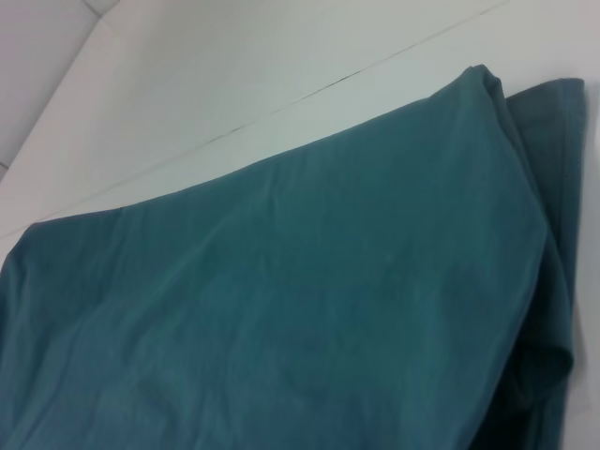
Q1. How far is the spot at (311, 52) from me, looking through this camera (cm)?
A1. 53.7

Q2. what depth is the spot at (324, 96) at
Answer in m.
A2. 0.471

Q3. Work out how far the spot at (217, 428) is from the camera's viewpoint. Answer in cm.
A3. 28.7

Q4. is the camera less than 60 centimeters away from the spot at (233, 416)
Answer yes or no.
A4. Yes.

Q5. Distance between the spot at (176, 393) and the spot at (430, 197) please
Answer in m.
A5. 0.177

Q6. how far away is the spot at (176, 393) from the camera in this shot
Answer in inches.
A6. 12.6

